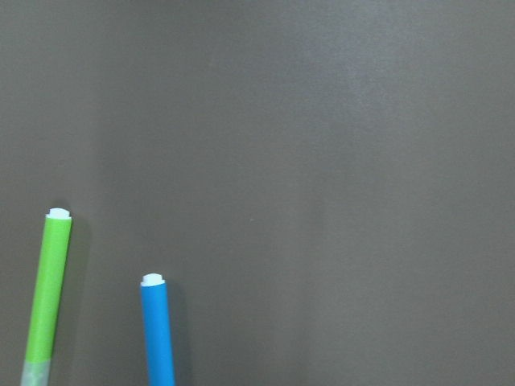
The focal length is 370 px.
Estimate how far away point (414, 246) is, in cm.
23.6
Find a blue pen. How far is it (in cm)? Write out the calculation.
Pixel: (154, 299)
Edges: (144, 331), (169, 329)
Span in pixels = √((169 - 144)² + (331 - 329)²) = 25 px
Real span ≈ 1.5 cm
Depth = focal length · real span / span in pixels = 370 · 1.5 / 25 = 22.2 cm
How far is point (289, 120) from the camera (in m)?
0.24
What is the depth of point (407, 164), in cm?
23.9
